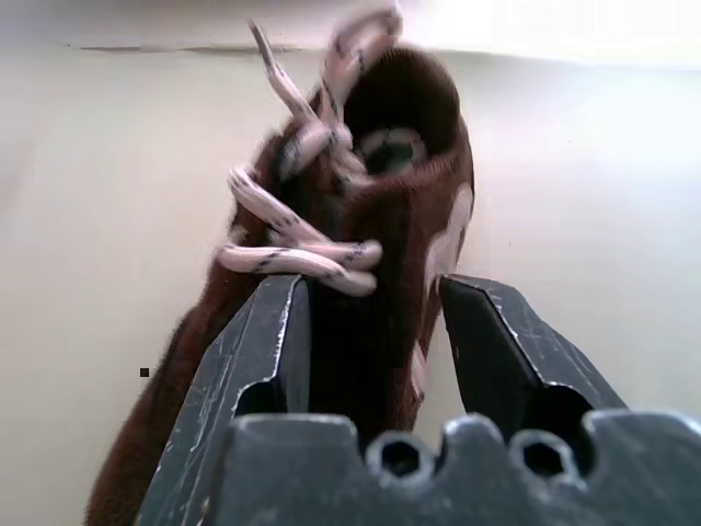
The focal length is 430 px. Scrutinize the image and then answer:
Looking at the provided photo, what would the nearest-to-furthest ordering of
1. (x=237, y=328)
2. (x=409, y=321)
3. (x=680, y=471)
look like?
(x=680, y=471), (x=237, y=328), (x=409, y=321)

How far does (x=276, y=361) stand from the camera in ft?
0.208

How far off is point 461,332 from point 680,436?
40 mm

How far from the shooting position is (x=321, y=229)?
105 mm

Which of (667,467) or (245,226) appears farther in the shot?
(245,226)

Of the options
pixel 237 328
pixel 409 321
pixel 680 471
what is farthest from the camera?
pixel 409 321

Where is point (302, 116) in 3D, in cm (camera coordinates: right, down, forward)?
(-1.1, -3.8, 11.1)

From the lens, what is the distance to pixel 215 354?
67mm

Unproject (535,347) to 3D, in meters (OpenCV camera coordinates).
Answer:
(0.030, 0.013, 0.067)

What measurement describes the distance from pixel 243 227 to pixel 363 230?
27 millimetres

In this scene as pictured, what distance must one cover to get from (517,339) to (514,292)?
0.043 ft

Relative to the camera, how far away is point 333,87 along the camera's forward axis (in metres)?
0.112

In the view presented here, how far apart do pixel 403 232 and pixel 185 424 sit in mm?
61

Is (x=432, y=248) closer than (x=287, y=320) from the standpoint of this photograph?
No

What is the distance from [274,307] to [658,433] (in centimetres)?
5.6

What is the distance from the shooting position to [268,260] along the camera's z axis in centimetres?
9.0

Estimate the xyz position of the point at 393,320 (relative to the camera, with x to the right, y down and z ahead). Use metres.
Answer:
(0.011, 0.013, 0.101)

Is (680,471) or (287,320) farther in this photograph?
(287,320)

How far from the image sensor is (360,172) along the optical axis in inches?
4.42

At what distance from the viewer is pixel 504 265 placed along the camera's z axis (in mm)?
147

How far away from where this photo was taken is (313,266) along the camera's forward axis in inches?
3.67

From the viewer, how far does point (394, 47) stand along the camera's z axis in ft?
0.378

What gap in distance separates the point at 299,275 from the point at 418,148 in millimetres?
58
